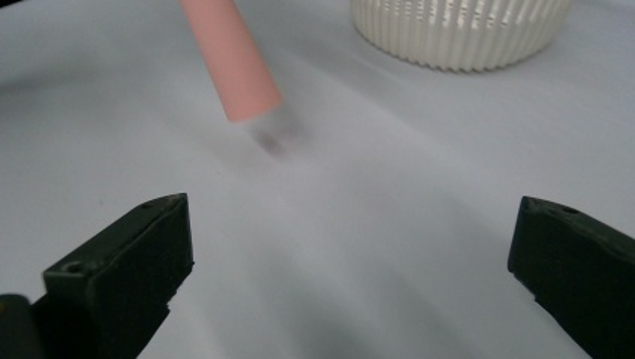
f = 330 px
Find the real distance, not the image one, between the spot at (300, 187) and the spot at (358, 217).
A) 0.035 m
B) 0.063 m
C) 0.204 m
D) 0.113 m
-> A) 0.035 m
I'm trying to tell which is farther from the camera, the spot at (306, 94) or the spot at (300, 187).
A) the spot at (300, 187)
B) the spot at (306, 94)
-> B) the spot at (306, 94)
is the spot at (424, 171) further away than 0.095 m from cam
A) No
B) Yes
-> B) Yes
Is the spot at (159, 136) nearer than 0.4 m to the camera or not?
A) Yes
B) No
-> A) Yes
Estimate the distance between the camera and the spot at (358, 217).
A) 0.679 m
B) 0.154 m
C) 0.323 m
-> B) 0.154 m
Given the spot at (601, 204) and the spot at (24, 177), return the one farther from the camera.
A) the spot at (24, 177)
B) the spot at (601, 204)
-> A) the spot at (24, 177)
